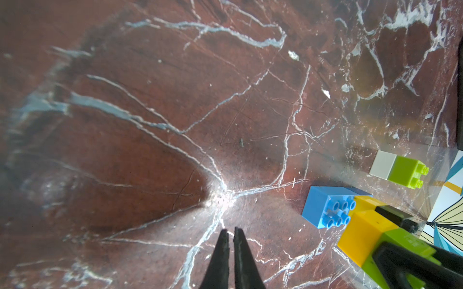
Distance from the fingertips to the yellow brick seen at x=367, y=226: 12 centimeters.
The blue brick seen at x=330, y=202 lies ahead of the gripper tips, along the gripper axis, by 5 centimeters.
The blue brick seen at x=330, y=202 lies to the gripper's right.
